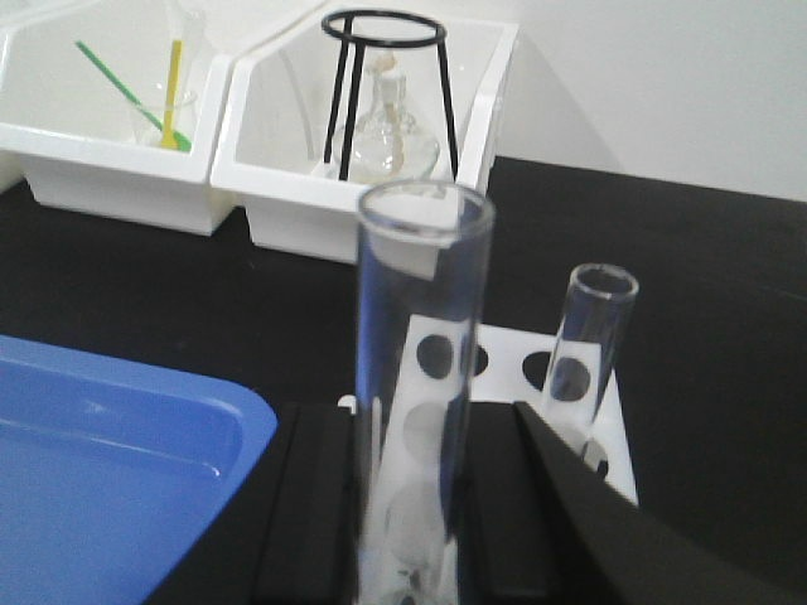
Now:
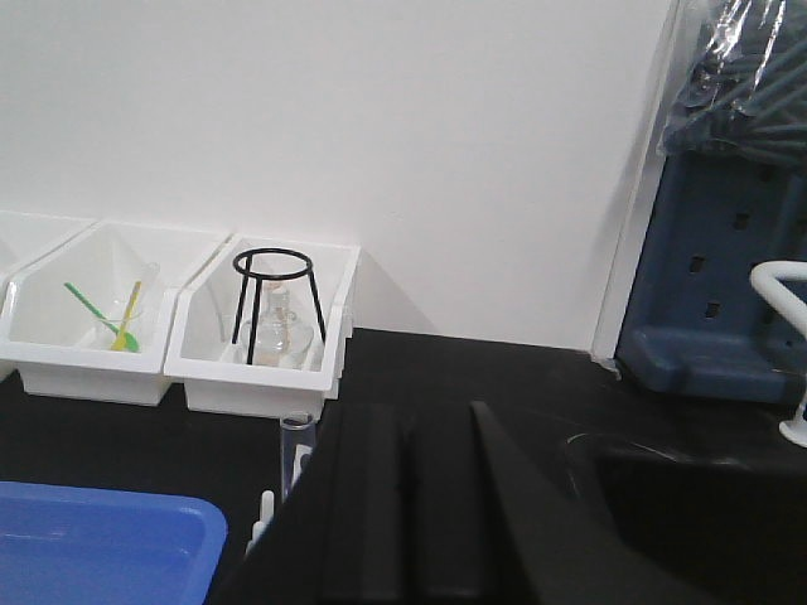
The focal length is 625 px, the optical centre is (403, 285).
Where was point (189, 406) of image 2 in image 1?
[255, 240]
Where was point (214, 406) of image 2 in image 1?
[290, 242]
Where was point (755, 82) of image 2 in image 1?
out of view
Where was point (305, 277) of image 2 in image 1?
[433, 51]
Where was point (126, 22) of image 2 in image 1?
out of view
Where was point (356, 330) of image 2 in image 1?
[498, 159]
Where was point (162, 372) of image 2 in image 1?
[208, 182]
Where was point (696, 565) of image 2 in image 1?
out of view
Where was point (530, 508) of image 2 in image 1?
on the gripper
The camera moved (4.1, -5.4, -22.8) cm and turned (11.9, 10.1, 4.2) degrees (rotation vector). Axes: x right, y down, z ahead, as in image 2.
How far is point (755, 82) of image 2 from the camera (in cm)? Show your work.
In image 1: out of view, so can't triangulate
Estimated depth ≈ 59.9 cm
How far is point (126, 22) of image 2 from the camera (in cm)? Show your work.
In image 1: out of view, so can't triangulate
Estimated depth ≈ 67.4 cm
